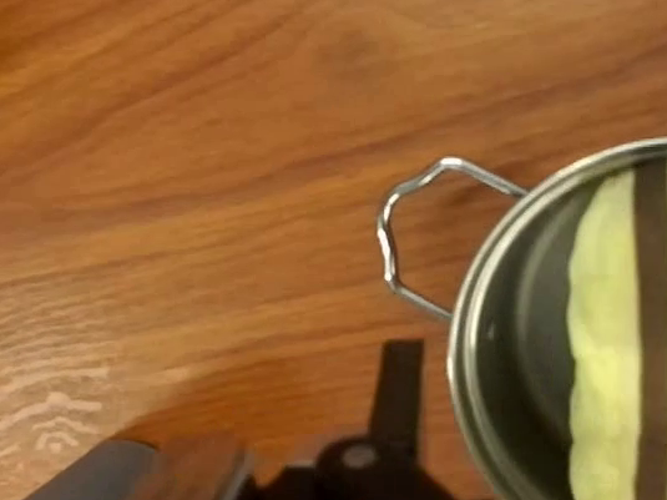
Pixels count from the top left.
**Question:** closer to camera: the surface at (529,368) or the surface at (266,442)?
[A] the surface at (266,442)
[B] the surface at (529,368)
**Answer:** B

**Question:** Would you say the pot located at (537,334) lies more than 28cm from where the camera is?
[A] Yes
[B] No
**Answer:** B

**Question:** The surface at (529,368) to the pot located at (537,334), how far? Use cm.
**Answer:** 0.8cm

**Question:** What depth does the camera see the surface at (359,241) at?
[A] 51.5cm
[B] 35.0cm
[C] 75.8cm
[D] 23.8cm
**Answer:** D

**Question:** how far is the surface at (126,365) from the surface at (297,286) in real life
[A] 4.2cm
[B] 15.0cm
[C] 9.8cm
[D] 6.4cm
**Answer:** D

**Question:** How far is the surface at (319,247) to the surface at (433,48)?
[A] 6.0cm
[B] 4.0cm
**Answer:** A

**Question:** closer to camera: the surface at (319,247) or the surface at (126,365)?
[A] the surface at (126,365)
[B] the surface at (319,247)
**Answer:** B

